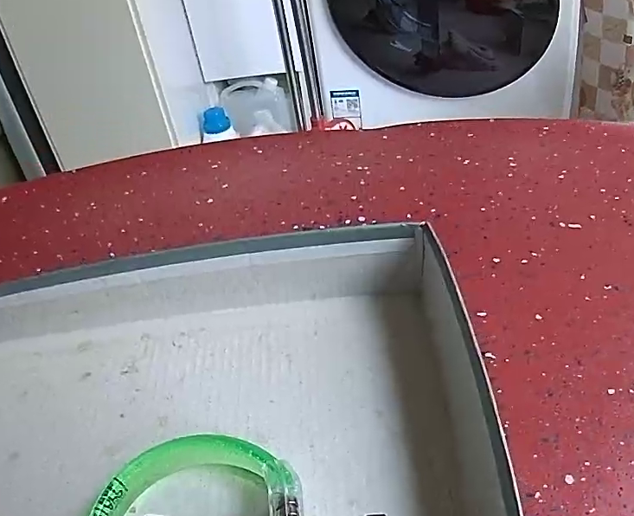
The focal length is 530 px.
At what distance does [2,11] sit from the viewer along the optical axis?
2.562ft

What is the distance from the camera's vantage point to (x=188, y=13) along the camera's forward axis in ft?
3.636

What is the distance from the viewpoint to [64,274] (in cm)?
21.6

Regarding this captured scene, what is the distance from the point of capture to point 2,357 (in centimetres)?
22.5

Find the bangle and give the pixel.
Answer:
(188, 453)

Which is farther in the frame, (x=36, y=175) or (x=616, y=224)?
(x=36, y=175)

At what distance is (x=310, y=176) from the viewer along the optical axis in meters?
0.318

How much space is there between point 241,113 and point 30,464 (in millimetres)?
1115

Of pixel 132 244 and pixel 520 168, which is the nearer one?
pixel 132 244

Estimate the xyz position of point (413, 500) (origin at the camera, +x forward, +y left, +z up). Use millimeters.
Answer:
(156, -32, -76)

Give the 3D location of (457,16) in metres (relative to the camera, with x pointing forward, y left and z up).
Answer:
(1.046, -0.304, 0.536)

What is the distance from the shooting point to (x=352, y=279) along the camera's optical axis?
0.224 m

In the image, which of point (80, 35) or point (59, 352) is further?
point (80, 35)

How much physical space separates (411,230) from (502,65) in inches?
41.95

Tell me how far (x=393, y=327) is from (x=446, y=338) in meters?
0.034

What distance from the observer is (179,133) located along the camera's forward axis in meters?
1.018

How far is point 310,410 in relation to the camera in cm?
18.7

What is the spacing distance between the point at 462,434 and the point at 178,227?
0.640 feet
